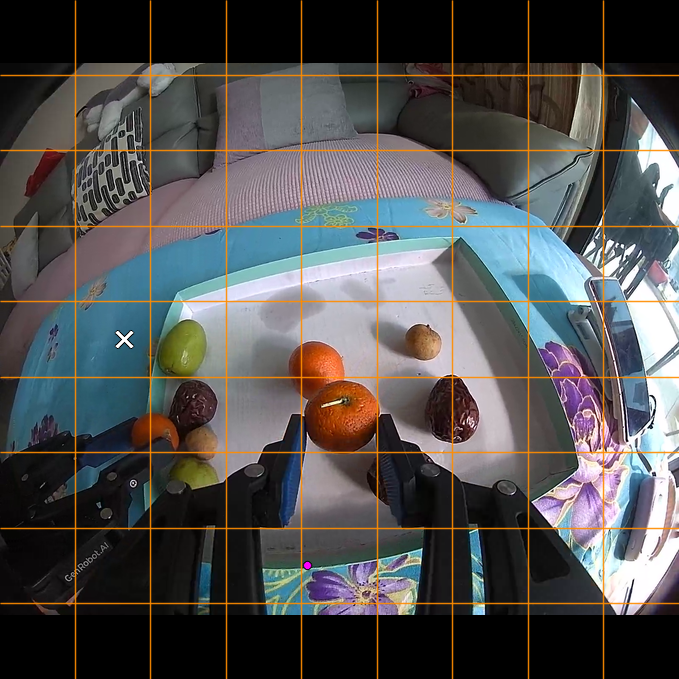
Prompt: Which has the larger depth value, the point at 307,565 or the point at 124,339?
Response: The point at 124,339 is more distant.

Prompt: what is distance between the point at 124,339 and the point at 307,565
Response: Looks like 30.8 centimetres.

